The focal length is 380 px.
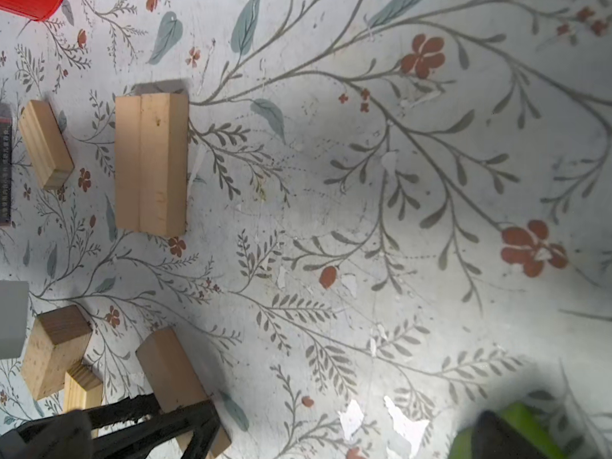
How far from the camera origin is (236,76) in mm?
194

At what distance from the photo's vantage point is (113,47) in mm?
241

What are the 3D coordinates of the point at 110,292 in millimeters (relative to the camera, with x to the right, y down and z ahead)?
(-141, 42, 270)

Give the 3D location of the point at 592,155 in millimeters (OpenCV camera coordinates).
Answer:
(90, -22, 126)

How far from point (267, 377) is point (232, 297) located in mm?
43

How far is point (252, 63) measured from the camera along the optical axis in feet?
0.616

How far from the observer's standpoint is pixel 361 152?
16.4cm

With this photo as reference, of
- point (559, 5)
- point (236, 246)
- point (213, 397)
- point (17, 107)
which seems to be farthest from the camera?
point (17, 107)

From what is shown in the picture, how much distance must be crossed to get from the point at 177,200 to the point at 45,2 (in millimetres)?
186

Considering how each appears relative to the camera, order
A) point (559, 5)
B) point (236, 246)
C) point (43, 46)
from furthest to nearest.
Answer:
1. point (43, 46)
2. point (236, 246)
3. point (559, 5)

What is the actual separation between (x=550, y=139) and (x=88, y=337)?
31.1cm

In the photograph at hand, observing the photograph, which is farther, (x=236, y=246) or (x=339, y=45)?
(x=236, y=246)

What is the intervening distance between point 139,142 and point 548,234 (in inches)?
7.94

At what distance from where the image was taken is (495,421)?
0.093 metres

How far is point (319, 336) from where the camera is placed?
7.28 inches

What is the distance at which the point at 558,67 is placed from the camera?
12.8 cm

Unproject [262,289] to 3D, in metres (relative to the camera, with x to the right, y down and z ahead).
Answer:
(-0.023, 0.029, 0.199)

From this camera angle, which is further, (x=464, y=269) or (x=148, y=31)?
(x=148, y=31)

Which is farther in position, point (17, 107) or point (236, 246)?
point (17, 107)

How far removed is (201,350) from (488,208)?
0.557 ft

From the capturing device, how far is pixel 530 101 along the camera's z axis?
0.133 meters

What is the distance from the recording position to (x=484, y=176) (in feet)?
0.467

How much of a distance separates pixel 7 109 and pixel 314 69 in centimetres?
31.4
